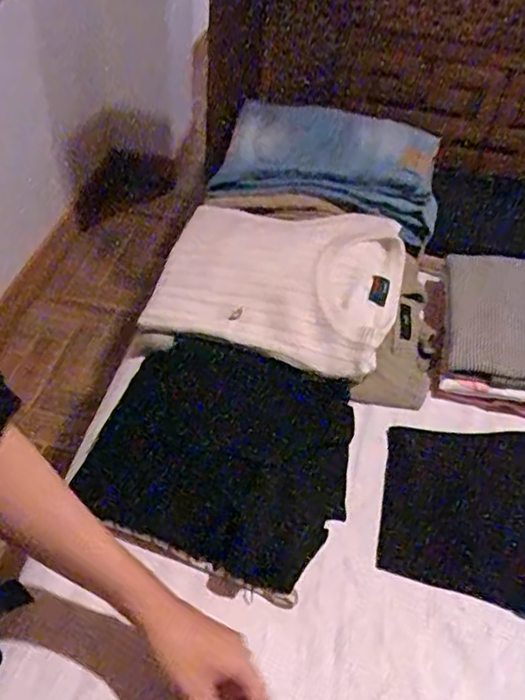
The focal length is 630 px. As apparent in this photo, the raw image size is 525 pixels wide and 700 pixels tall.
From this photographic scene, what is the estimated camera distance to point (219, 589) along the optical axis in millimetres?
551

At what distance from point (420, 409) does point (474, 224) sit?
0.563 meters

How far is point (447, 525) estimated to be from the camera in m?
0.640

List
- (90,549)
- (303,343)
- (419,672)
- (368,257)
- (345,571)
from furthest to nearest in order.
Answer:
1. (368,257)
2. (303,343)
3. (345,571)
4. (419,672)
5. (90,549)

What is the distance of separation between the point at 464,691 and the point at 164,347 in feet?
1.524

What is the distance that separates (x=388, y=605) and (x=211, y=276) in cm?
41.2

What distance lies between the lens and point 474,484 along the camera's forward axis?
25.69 inches

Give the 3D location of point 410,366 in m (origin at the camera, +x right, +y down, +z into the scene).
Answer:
(0.169, 0.019, 0.713)

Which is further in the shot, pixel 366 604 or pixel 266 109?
pixel 266 109

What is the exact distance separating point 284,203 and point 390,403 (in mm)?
322

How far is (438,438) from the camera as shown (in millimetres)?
678

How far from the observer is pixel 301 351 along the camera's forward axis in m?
0.692

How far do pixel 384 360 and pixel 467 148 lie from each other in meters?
0.577

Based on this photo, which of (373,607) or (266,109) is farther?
(266,109)

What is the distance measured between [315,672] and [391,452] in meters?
0.250

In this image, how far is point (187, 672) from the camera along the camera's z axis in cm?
43.4

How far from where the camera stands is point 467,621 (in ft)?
1.809

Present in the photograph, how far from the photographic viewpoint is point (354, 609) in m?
0.554

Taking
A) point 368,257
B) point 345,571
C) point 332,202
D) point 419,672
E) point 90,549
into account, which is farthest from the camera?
point 332,202

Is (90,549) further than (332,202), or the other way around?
(332,202)

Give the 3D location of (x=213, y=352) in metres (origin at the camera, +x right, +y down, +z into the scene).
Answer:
(-0.058, 0.003, 0.730)

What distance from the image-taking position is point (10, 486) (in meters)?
0.422

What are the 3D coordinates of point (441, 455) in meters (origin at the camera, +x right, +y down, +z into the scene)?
(0.193, 0.114, 0.670)
